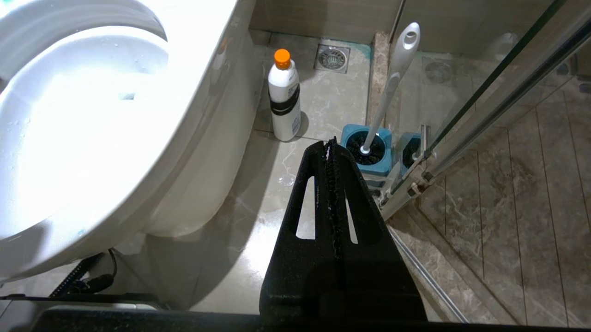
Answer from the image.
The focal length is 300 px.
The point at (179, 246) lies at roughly 0.620 meters from the camera.
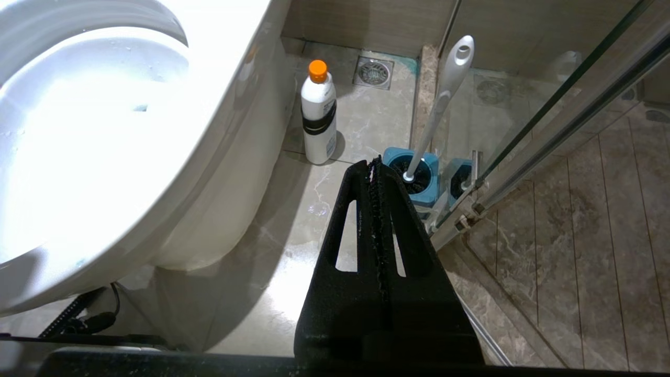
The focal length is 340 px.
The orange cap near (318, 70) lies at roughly 0.504 meters from the camera.
